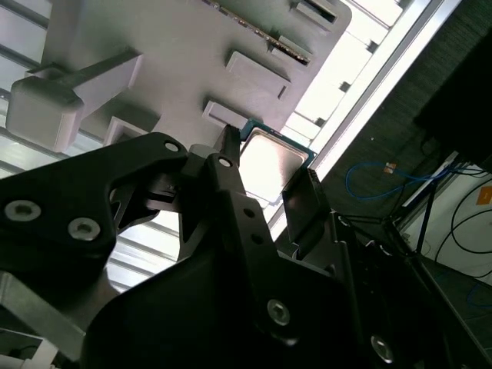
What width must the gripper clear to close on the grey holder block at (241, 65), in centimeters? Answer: ~1.7 centimeters
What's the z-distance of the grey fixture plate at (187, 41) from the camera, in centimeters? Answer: ~25.7 centimeters
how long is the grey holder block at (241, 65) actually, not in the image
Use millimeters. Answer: ~56 millimeters
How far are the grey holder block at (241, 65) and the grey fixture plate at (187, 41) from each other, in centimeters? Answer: ~5.0 centimeters
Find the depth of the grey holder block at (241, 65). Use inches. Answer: ~10.1 inches
